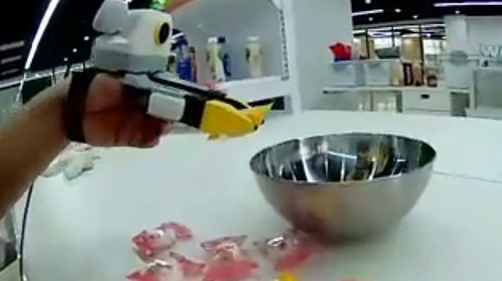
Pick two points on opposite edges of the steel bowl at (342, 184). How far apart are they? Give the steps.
True size ≈ 15.5 cm
Edge pixels: (263, 192), (427, 180)
Size in the image = sqrt((427 - 263)^2 + (192 - 180)^2) = 164 px
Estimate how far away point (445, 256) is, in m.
0.304
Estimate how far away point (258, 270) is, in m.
0.309
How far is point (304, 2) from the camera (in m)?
2.940
